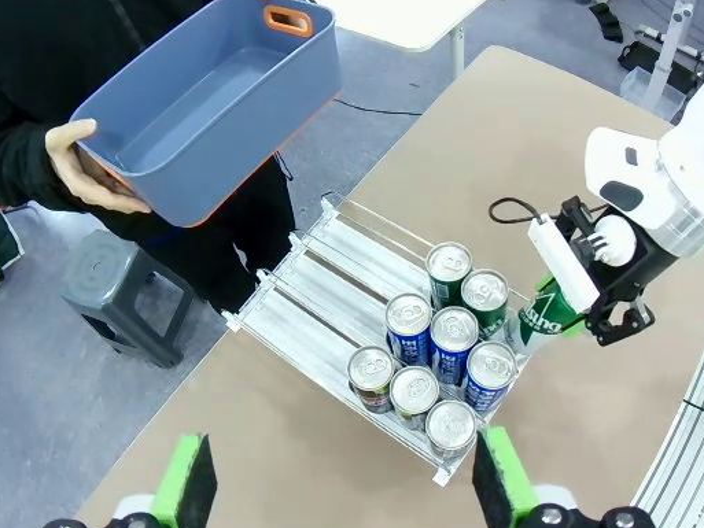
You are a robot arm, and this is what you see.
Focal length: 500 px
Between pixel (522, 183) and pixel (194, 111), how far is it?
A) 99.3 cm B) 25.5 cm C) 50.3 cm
C
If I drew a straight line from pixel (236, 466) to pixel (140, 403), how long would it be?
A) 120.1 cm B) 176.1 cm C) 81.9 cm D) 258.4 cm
A
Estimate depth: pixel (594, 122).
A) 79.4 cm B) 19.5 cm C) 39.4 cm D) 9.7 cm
A
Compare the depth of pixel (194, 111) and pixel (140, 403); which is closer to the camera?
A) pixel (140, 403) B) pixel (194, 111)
B
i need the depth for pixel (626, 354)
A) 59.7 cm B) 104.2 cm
A
